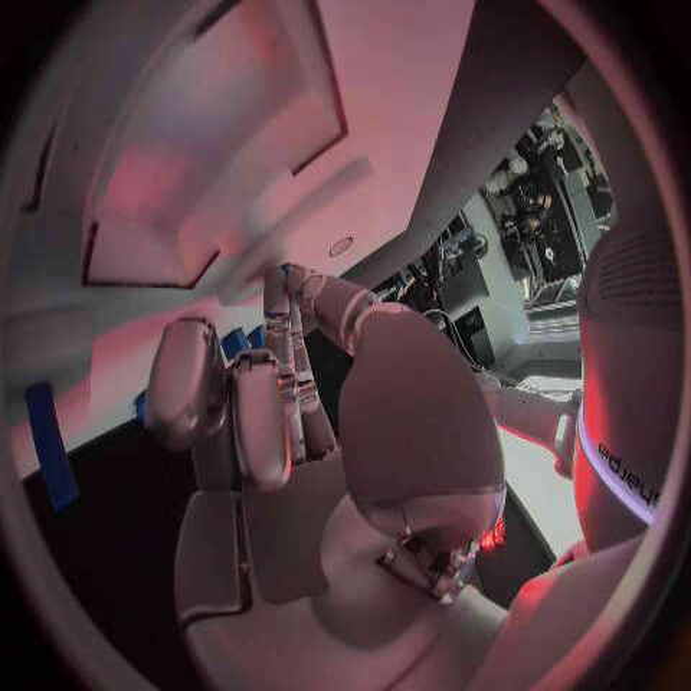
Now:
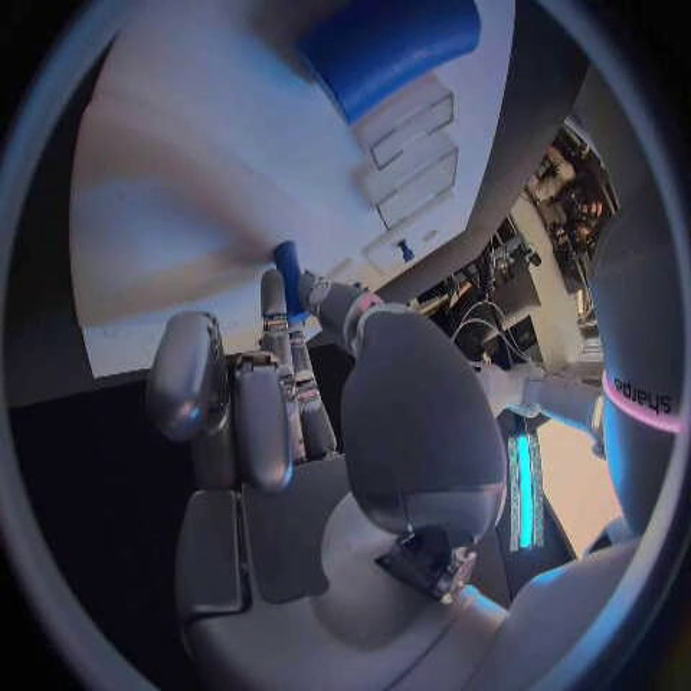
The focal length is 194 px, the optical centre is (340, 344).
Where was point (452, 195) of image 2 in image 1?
[375, 174]
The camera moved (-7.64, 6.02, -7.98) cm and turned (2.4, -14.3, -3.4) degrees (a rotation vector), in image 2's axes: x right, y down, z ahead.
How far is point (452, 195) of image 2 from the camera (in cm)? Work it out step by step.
In image 1: (375, 174)
Lens distortion: too large to triangulate
Depth ≈ 16.9 cm
